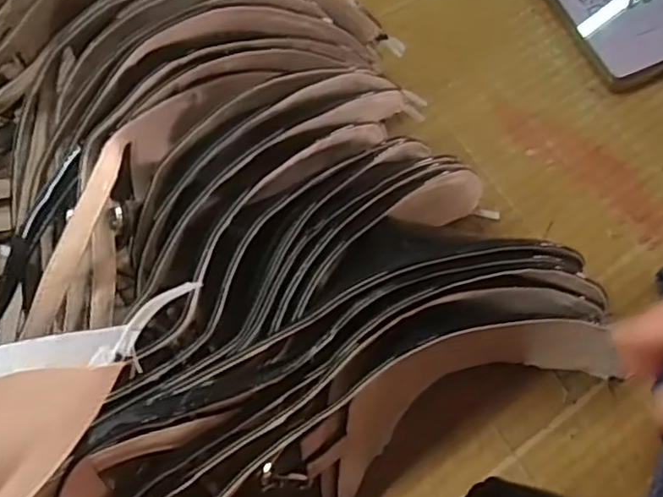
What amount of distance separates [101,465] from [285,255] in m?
0.095

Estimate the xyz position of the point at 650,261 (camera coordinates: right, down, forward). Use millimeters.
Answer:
(173, 7, 324)

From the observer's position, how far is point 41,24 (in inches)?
12.01

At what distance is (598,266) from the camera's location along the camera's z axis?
0.327 metres

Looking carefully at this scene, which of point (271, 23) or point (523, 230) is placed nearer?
point (271, 23)

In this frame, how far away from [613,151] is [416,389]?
17.9 centimetres

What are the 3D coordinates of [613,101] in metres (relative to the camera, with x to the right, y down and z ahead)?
(0.170, -0.089, 0.357)

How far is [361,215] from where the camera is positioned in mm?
249

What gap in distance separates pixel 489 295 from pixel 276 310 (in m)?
0.085

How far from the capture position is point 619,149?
346 millimetres

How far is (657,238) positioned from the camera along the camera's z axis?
1.073ft

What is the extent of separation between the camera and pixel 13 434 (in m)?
0.184

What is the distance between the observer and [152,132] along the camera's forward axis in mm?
269

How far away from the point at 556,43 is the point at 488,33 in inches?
1.71

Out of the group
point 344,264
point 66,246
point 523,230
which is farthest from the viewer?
point 523,230

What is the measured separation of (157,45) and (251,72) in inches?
1.61

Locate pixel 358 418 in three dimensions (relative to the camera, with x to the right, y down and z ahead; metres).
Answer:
(0.012, 0.070, 0.263)

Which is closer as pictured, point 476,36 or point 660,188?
point 660,188

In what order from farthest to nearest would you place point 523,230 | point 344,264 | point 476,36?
1. point 476,36
2. point 523,230
3. point 344,264

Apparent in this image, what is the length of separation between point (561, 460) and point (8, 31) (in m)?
0.327

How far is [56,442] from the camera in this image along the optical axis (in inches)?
7.38

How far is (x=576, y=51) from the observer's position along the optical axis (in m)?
0.372
